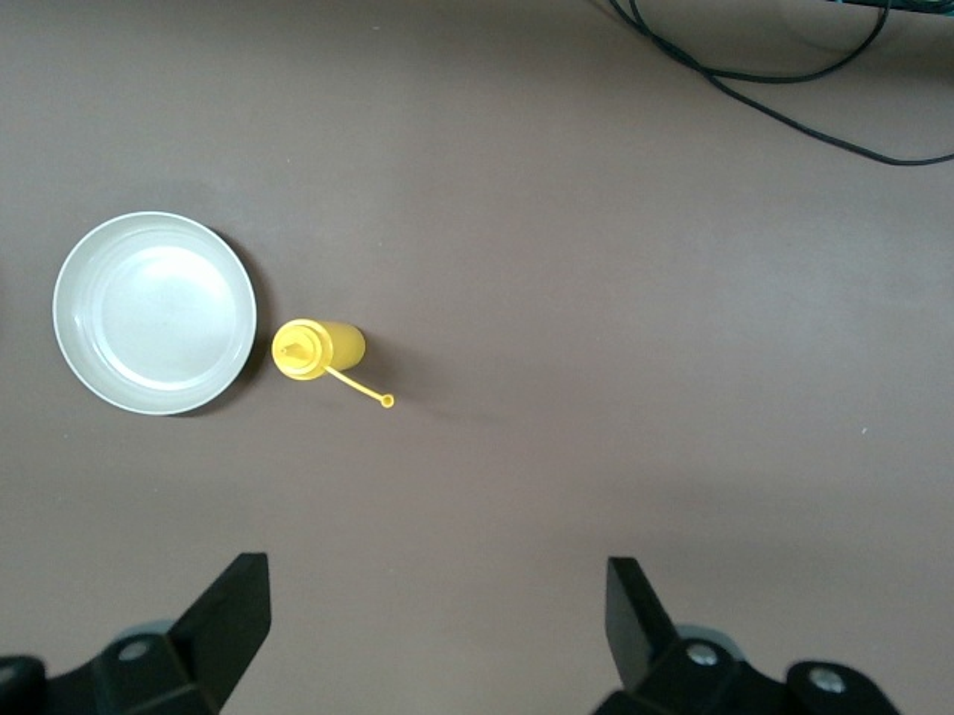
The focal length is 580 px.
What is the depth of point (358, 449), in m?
0.594
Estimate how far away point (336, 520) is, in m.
0.598
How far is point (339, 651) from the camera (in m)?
0.607
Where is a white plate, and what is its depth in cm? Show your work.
Position in the image: (154, 298)
Opposite edges: (54, 312), (255, 312)
Span in pixels = 255 - 54 = 201 px
Physical span ≈ 19.8 cm
Distance = focal length · physical span / span in pixels = 580 · 19.8 / 201 = 57.1 cm
